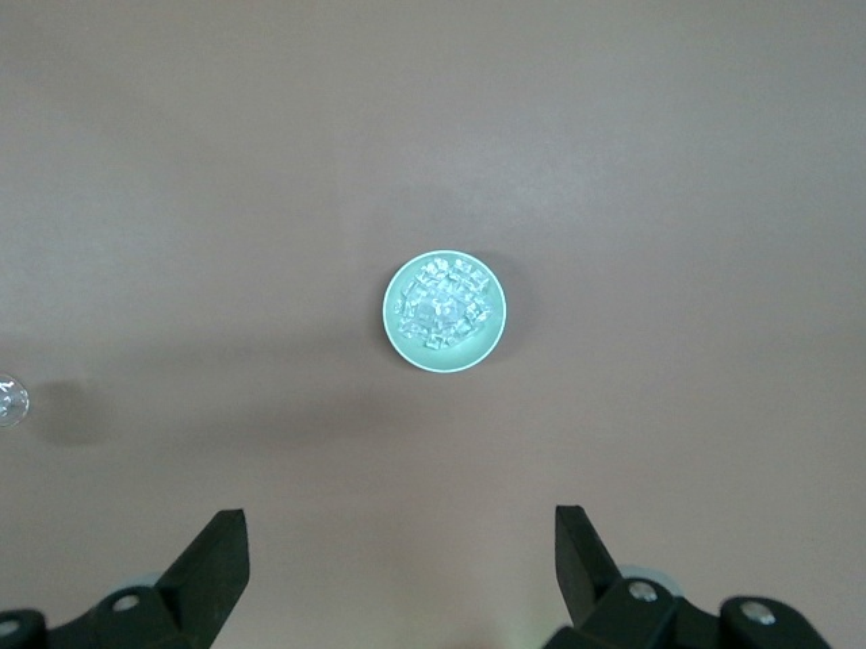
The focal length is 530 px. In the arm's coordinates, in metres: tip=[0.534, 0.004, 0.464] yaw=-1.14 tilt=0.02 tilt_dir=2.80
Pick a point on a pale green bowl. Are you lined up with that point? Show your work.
Pale green bowl: pixel (452, 358)
Where the gripper would land: (429, 327)
Gap right in the picture ≈ 0.026 m
Gap up in the picture ≈ -0.036 m
Picture right, in the arm's axes = (cos(yaw), sin(yaw)) = (cos(-1.14), sin(-1.14)) = (0.418, -0.909)
Picture up, in the arm's axes = (-sin(yaw), cos(yaw)) = (0.909, 0.418)
Move = gap right * picture right + gap up * picture up = 0.026 * (0.418, -0.909) + (-0.036) * (0.909, 0.418) = (-0.022, -0.039) m
Target = tip + move = (0.534, 0.004) + (-0.022, -0.039) = (0.512, -0.035) m
Distance to move = sqrt((-0.022)^2 + (-0.039)^2) = 0.045 m
Lined up (within 0.02 m)? 0.045 >= 0.02, so no
